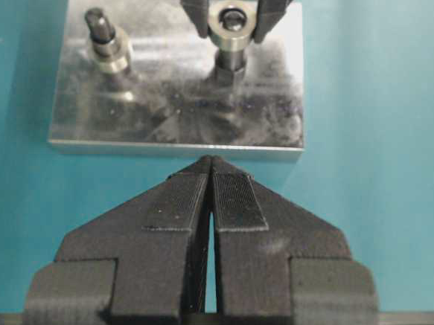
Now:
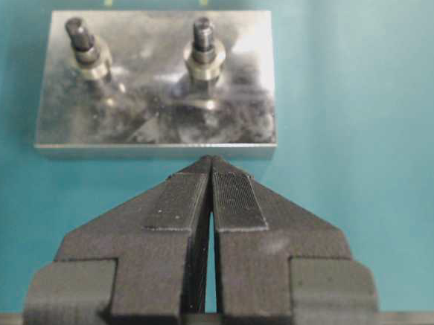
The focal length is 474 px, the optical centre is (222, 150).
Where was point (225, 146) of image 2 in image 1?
[249, 148]
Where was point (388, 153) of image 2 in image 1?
[420, 161]
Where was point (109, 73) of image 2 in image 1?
[128, 66]
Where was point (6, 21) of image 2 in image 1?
[19, 4]
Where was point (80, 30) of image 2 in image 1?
[100, 21]
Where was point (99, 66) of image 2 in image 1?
[119, 59]
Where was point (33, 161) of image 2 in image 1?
[46, 155]
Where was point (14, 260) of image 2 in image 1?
[24, 260]
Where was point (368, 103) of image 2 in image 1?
[401, 105]
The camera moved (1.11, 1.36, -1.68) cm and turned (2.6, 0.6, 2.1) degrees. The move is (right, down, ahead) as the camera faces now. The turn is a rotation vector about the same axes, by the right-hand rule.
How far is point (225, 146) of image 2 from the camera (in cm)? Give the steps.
In image 1: (249, 148)
Lens distortion: small
Corrected for the turn = (249, 148) rotated by (-2.6, -0.6, -2.1) degrees = (244, 169)
Parallax in y = 169 - 146 = 23 px
Pixels from centre = 169 - 150 = 19 px
Depth = (focal length · move down - pixels from centre · move ahead) / parallax = (474 · 1.36 - 19 · (-1.68)) / 23 = (644.64 - (-31.92)) / 23 = 676.56 / 23 = 29.4 cm
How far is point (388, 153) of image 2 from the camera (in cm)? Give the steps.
In image 1: (420, 161)
Lens distortion: small
Corrected for the turn = (420, 161) rotated by (-2.6, -0.6, -2.1) degrees = (415, 175)
Parallax in x = 415 - 388 = 27 px
Pixels from centre = 415 - 222 = 193 px
Depth = (focal length · move right - pixels from centre · move ahead) / parallax = (474 · 1.11 - 193 · (-1.68)) / 27 = (526.14 - (-324.24)) / 27 = 850.38 / 27 = 31.5 cm
